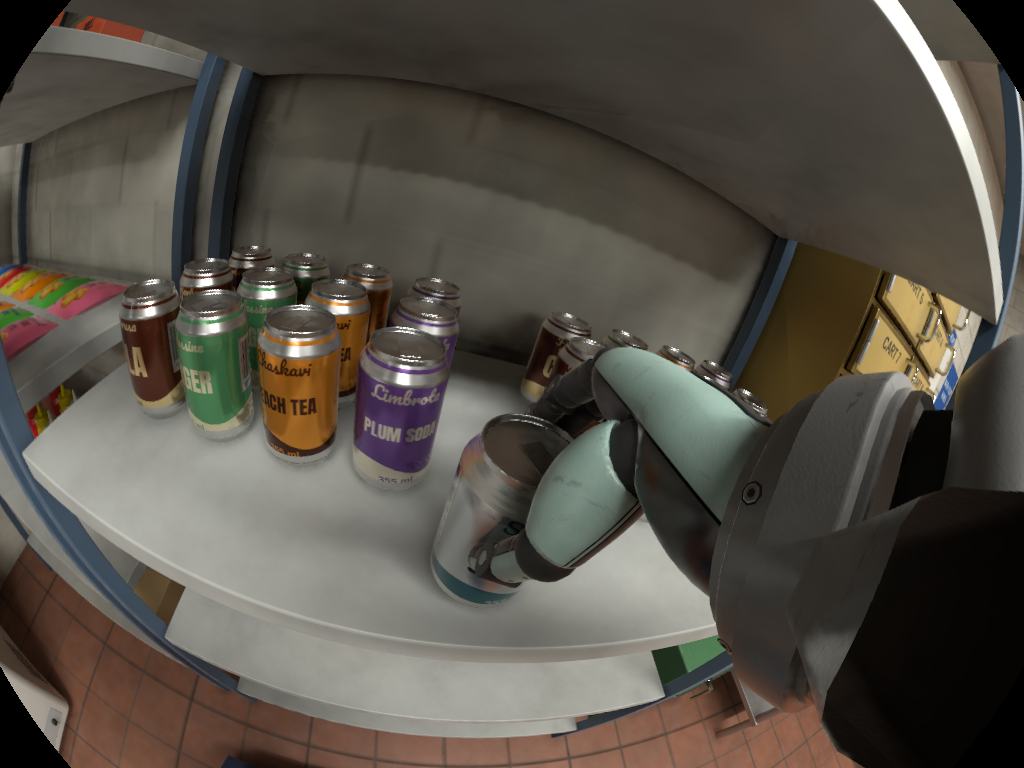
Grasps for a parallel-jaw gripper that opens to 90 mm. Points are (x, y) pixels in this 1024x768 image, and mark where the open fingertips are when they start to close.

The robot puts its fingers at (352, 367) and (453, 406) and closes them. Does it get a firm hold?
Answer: Yes

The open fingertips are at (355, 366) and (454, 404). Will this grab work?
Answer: Yes

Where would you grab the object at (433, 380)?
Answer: [[344, 373], [459, 391]]

